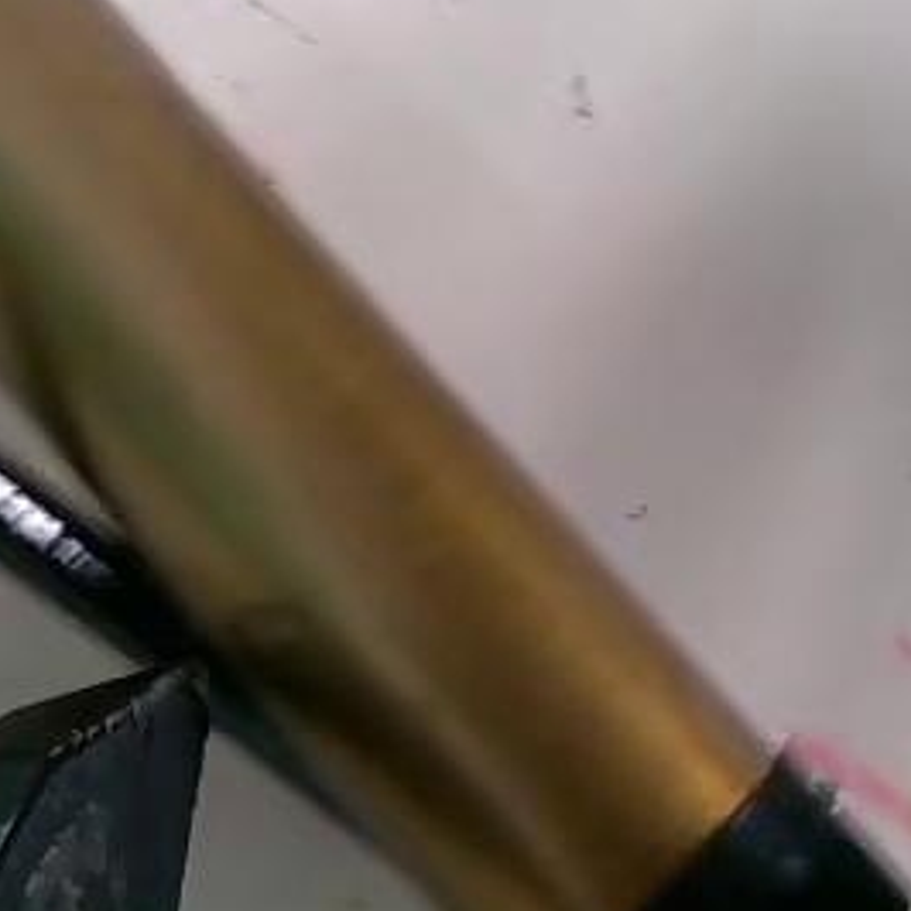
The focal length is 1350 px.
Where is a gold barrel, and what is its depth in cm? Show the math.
Pixel: (443, 645)
Edges: (21, 391), (259, 185)
Span in pixels = √((259 - 21)² + (391 - 185)²) = 315 px
Actual span ≈ 2.1 cm
Distance = focal length · actual span / span in pixels = 1350 · 2.1 / 315 = 9.0 cm
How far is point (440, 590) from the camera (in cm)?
8.5
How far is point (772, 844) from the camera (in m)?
0.084
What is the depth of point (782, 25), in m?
0.197
